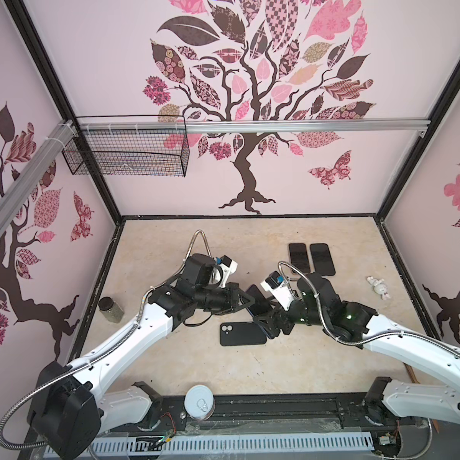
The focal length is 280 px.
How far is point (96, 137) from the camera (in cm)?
94.9
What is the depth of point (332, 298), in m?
0.598
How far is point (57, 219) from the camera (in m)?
0.856
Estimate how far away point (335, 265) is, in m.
1.067
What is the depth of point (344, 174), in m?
1.151
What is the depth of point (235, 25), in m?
0.740
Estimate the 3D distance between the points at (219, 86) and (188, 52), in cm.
12.3
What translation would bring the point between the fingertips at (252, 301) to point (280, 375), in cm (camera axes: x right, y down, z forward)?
8.8, 23.5, 7.6
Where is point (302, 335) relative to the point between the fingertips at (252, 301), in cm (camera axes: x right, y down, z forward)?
17.0, 14.0, 15.1
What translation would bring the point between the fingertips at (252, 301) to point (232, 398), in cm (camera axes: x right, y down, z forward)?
-5.4, 27.9, 3.4
